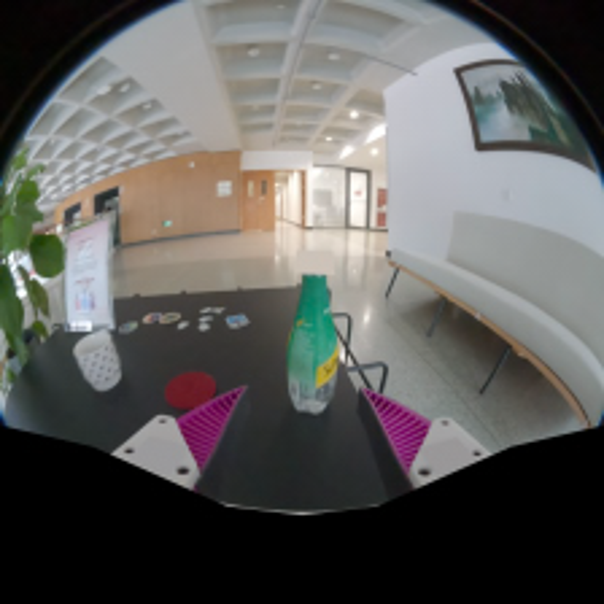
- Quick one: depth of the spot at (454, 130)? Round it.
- approximately 1.5 m
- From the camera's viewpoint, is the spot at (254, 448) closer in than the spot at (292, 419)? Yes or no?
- yes
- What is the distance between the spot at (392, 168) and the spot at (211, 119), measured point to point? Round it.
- approximately 3.7 m
